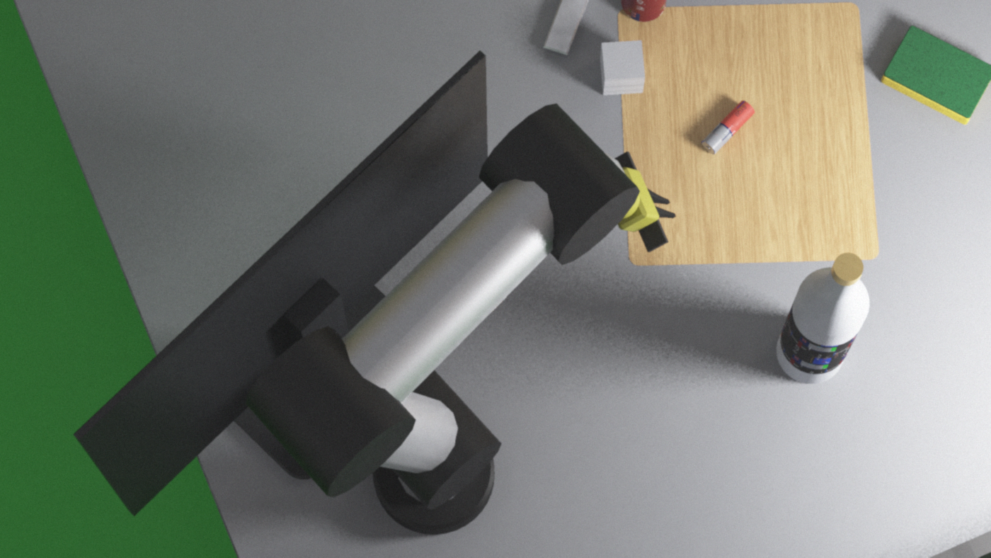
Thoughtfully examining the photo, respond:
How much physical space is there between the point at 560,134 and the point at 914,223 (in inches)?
26.87

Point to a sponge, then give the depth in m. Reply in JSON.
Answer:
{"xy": [938, 75], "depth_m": 2.645}

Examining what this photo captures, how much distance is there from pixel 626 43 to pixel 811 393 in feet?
1.495

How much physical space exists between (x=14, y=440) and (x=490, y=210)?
4.402ft

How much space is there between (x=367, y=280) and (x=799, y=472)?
20.70 inches

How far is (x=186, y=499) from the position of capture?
3162mm

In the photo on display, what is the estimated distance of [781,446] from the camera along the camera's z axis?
253.5cm

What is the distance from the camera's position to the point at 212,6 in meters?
2.704

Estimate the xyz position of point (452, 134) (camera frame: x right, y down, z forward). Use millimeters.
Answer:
(-43, -145, 2302)

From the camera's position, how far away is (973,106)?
2633 mm

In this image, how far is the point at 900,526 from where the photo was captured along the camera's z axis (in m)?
2.506

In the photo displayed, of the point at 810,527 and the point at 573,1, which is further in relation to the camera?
the point at 573,1

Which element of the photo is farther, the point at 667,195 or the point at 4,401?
the point at 4,401

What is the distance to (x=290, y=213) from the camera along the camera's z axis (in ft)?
8.604

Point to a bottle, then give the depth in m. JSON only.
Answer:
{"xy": [824, 321], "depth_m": 2.366}

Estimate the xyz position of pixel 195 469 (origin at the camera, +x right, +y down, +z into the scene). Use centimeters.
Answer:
(-41.8, 26.4, 317.5)

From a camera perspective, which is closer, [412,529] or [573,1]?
[412,529]

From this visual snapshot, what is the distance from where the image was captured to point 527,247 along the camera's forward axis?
6.747 ft

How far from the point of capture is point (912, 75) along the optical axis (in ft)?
8.679
